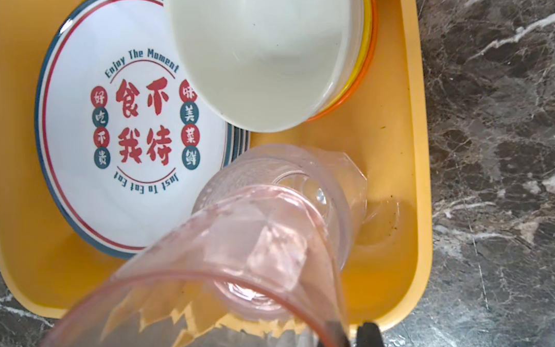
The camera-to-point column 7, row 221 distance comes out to 0.344 m.
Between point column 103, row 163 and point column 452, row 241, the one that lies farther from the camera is point column 103, row 163.
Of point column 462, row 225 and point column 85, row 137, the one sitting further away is point column 85, row 137.
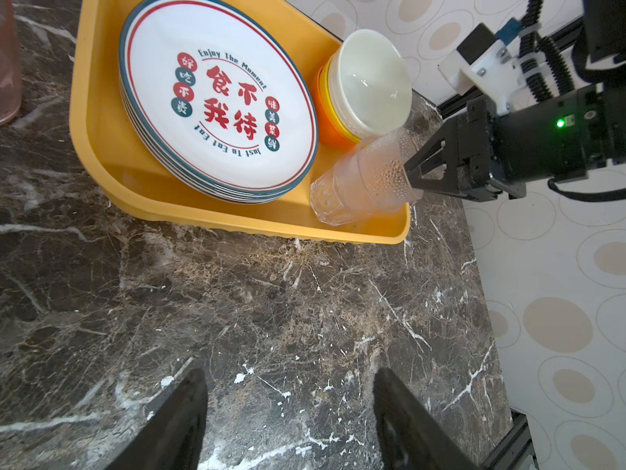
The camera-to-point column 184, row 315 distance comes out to 0.221 m.
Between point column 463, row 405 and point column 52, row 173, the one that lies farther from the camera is point column 463, row 405.
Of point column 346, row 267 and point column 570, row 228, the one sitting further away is point column 570, row 228.
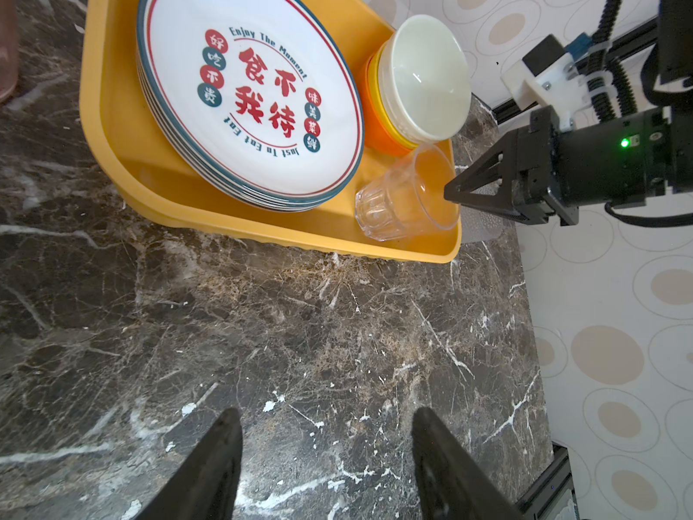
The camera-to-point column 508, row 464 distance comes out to 0.481 m.
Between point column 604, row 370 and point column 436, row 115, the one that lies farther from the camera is point column 604, row 370.
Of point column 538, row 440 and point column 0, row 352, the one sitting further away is point column 538, row 440.
